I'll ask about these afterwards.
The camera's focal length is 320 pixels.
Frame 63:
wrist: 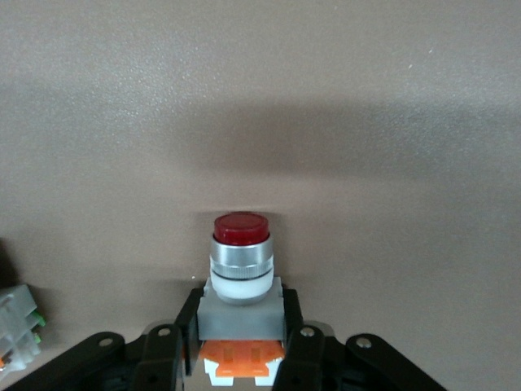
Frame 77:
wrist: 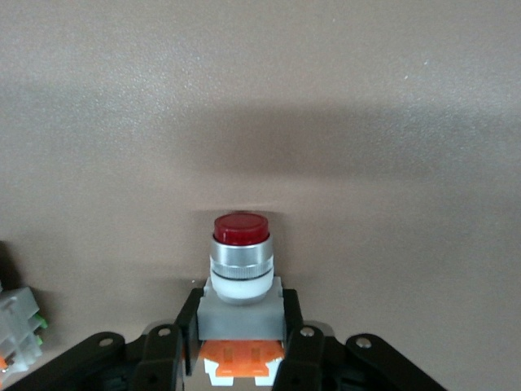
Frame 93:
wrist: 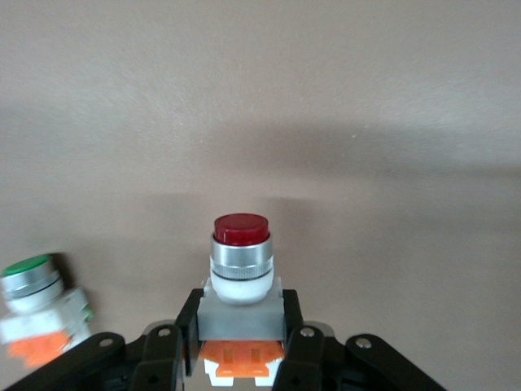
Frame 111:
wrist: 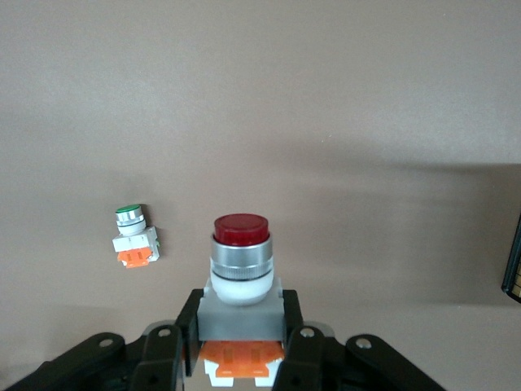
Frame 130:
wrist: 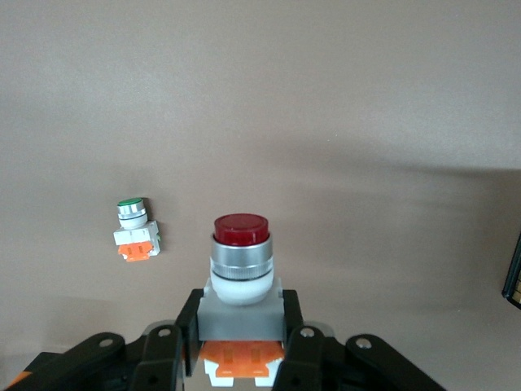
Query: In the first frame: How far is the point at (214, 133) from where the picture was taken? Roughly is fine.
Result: About 14 centimeters.
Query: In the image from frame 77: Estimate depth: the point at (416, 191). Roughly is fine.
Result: Its depth is about 15 centimeters.
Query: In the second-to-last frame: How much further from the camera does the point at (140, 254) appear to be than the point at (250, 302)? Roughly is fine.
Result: Just about 20 centimeters.
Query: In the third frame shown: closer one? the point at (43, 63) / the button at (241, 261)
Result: I'd say the button at (241, 261).
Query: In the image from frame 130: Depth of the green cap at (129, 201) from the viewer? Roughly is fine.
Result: Close to 33 centimeters.
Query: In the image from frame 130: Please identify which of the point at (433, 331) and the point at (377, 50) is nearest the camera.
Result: Pretty sure it's the point at (377, 50).
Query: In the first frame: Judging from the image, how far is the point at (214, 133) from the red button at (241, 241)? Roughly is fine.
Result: Somewhere around 5 centimeters.
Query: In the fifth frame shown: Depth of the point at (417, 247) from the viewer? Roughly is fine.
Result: I'd estimate 37 centimeters.
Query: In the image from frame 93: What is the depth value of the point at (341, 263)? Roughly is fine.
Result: Somewhere near 22 centimeters.
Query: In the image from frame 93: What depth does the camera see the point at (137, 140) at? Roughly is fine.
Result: It's roughly 19 centimeters from the lens.
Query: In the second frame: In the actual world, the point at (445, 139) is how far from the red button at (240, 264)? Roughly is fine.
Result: Roughly 11 centimeters.
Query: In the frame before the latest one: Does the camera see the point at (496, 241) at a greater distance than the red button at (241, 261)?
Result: yes
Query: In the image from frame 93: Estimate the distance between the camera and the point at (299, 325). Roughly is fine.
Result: 12 centimeters, roughly.
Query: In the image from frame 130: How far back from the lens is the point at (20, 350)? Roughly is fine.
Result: Approximately 38 centimeters.
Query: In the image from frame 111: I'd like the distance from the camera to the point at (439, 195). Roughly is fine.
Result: About 36 centimeters from the camera.
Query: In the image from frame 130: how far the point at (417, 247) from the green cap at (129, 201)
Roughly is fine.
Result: Straight line: 33 centimeters.
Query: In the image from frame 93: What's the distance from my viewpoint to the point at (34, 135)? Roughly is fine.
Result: That's 19 centimeters.
